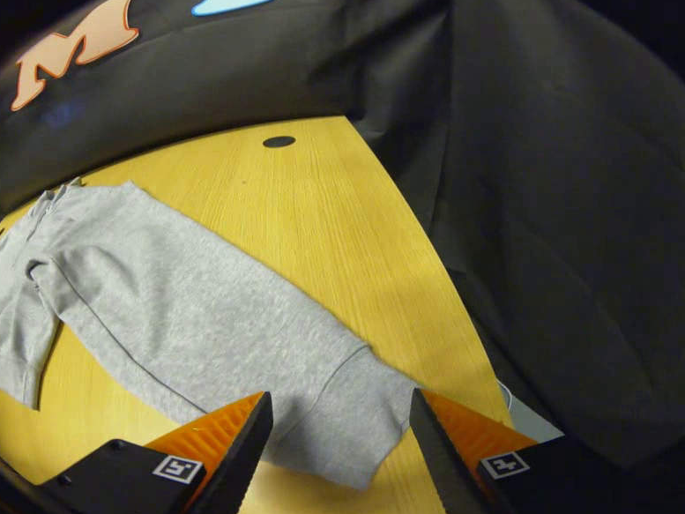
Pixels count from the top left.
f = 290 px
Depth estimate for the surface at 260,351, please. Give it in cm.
19.1

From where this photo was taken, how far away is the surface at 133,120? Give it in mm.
412

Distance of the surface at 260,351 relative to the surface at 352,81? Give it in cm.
61.1

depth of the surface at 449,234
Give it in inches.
31.2

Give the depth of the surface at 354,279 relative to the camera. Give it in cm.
24.6

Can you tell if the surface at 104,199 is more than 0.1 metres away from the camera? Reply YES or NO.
YES.

